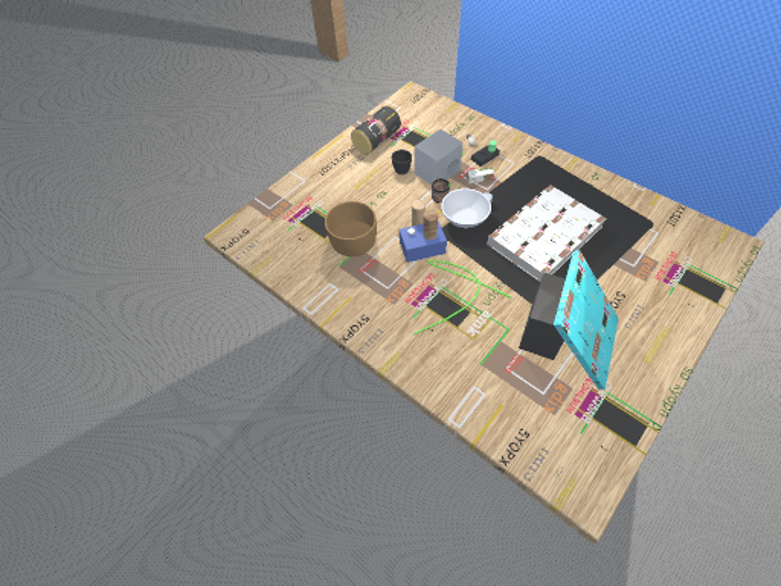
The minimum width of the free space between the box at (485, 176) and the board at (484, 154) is 3 centimetres.
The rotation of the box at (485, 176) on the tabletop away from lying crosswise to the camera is 10°.
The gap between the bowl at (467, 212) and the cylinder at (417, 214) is 4 centimetres.
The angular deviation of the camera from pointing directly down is 34°.
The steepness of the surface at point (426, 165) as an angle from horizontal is 89°.
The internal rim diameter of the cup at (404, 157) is 4 centimetres.
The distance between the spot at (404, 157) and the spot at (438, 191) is 15 centimetres.
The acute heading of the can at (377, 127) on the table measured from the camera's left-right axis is 51°.
